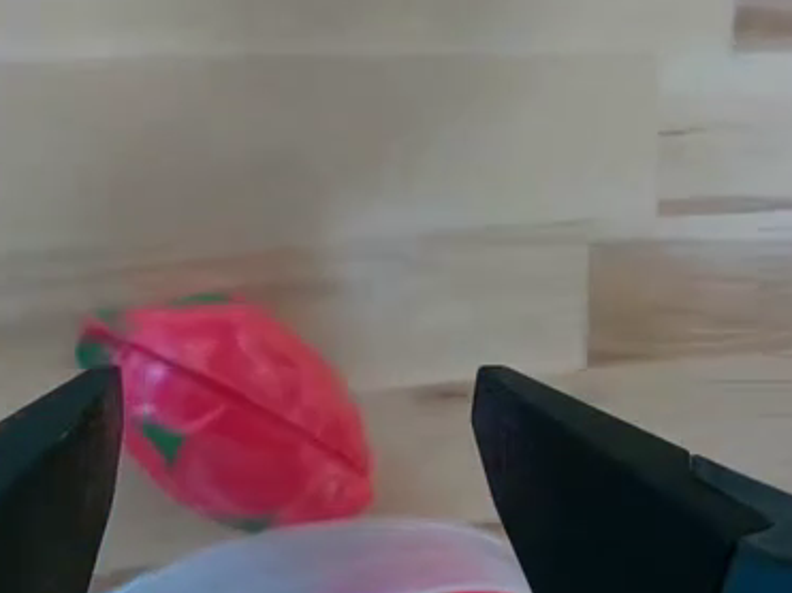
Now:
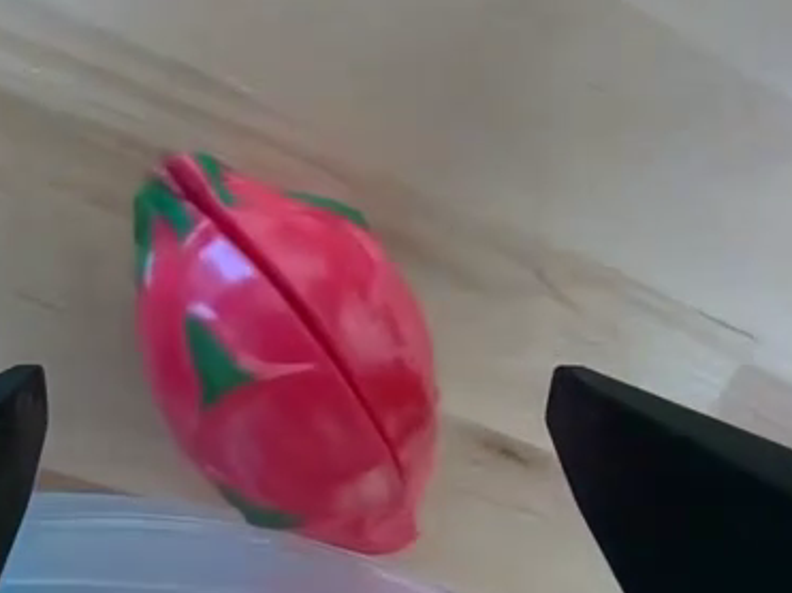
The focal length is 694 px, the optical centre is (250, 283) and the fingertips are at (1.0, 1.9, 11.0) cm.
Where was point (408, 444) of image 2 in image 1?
[338, 436]
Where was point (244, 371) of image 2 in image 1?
[185, 433]
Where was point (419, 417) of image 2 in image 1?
[335, 413]
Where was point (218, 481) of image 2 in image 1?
[207, 512]
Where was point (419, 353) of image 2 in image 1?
[309, 366]
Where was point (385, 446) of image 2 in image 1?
[317, 445]
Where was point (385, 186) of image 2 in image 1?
[248, 257]
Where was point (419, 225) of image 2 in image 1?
[286, 268]
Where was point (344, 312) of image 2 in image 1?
[240, 366]
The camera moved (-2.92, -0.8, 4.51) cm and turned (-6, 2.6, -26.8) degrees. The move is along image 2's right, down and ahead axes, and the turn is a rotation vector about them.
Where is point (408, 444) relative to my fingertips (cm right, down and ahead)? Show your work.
Same point in image 1: (338, 436)
Lens distortion: small
Corrected for the turn = (338, 436) rotated by (6, -2.6, 26.8) degrees = (246, 379)
Shift in x = 246 - 408 = -162 px
Pixels from centre = 246 - 250 = -4 px
Depth = (focal length * move right - pixels from centre * move ahead) / shift = (694 * (-2.92) - (-4) * 4.51) / (-162) = (-2026.48 - (-18.04)) / (-162) = -2008.44 / (-162) = 12.4 cm
Right of the camera = (x - centre x) * depth / focal length = (408 - 250) * 12.4 / 694 = 2.8 cm
Down from the camera = (y - centre y) * depth / focal length = (444 - 283) * 12.4 / 694 = 2.9 cm
From the fingertips = (right, down, depth) - fingertips = (2.8, 2.9, 12.4) - (1.0, 1.9, 11.0) = (1.8, 1.0, 1.4) cm
Would closing now pinch that exact spot? maybe
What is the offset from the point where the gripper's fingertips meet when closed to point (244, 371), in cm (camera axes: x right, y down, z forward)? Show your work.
Same point in image 1: (185, 433)
Lens distortion: small
Corrected for the turn = (185, 433) rotated by (6, -2.6, 26.8) degrees = (112, 310)
Shift in x = 112 - 244 = -132 px
Pixels from centre = 112 - 250 = -138 px
Depth = (focal length * move right - pixels from centre * move ahead) / shift = (694 * (-2.92) - (-138) * 4.51) / (-132) = (-2026.48 - (-622.38)) / (-132) = -1404.1 / (-132) = 10.6 cm
Right of the camera = (x - centre x) * depth / focal length = (244 - 250) * 10.6 / 694 = -0.1 cm
Down from the camera = (y - centre y) * depth / focal length = (371 - 283) * 10.6 / 694 = 1.3 cm
From the fingertips = (right, down, depth) - fingertips = (-0.1, 1.3, 10.6) - (1.0, 1.9, 11.0) = (-1.1, -0.6, -0.4) cm
Would closing now pinch that exact spot? yes
